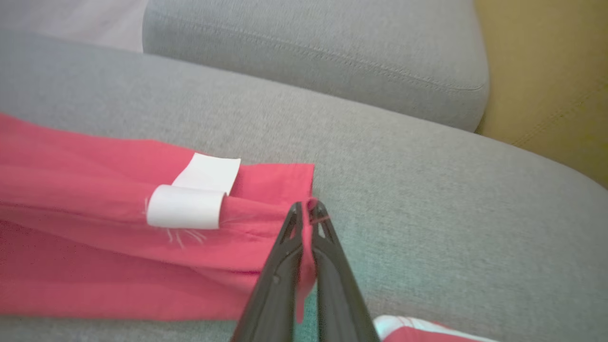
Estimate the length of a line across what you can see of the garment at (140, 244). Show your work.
Real span ~ 9.6 cm
Edges: (128, 318), (157, 141)
Apparent span = sqrt((157 - 128)**2 + (318 - 141)**2) = 179 px
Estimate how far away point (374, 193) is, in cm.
16.7
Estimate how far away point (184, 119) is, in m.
0.178
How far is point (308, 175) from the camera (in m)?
0.141
